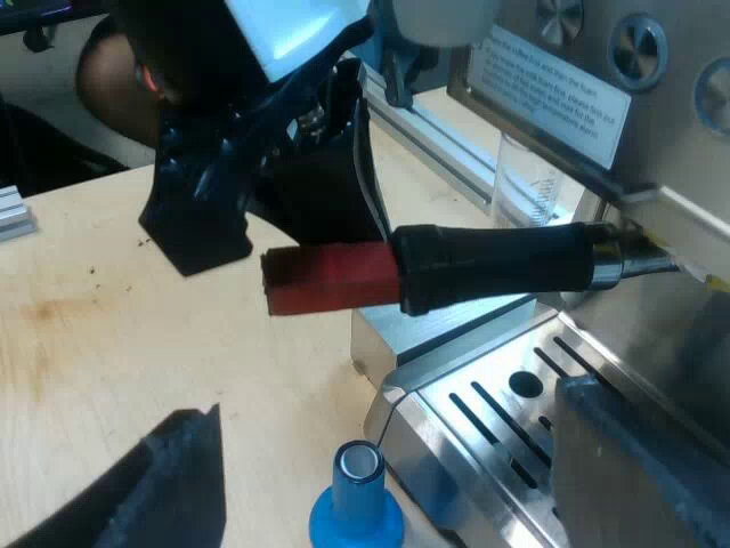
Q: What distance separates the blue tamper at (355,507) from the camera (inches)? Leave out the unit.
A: 13.4
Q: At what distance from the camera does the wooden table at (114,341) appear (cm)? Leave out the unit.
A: 47.2
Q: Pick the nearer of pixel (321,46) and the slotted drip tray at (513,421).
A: pixel (321,46)
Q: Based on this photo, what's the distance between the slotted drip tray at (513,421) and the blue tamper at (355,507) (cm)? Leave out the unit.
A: 9.6
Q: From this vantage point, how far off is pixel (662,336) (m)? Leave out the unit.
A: 0.375
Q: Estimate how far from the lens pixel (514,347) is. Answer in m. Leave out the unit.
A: 0.409
